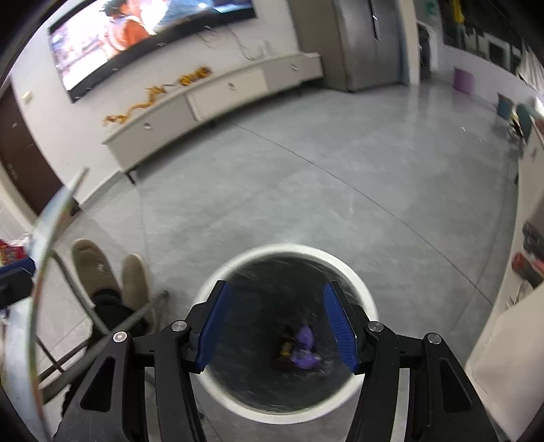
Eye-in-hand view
(1) How far back from the lens is the bin at [287, 332]? In centimeters, please. Don't guess: give n/a if it isn't shown.
Solution: 39.4 cm
(2) How far away from the viewer does the grey floor at [306, 190] sit? In centimeters, please. Don't guess: give n/a if it isn't shown.
Solution: 75.2 cm
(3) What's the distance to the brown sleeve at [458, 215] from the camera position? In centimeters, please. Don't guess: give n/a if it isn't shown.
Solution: n/a
